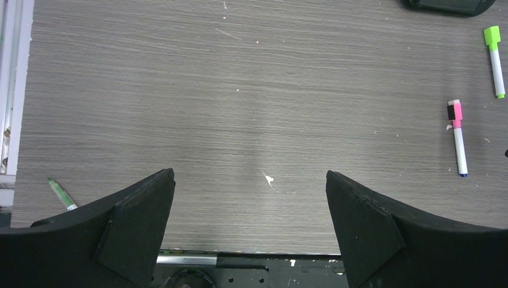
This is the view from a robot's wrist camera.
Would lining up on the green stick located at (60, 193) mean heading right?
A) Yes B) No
B) No
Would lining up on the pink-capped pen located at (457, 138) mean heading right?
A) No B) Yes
B) Yes
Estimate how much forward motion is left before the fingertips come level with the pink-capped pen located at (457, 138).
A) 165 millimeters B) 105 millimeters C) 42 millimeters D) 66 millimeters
A) 165 millimeters
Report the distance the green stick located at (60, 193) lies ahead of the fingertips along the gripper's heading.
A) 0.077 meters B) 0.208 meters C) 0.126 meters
A) 0.077 meters
